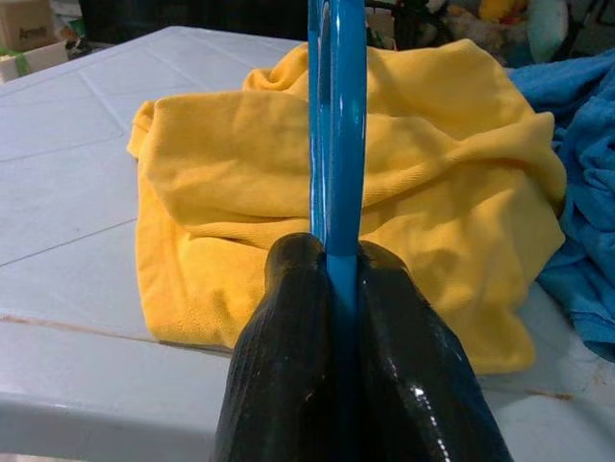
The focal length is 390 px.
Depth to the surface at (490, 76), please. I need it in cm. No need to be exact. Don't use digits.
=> Twenty-two centimetres.
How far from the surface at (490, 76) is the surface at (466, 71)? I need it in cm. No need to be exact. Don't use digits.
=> Two centimetres.
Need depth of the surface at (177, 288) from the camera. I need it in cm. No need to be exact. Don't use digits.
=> Sixteen centimetres.
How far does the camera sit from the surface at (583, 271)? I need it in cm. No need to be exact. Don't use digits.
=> Twenty-one centimetres.
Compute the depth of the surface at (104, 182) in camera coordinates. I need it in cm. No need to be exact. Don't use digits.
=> Twenty-five centimetres.
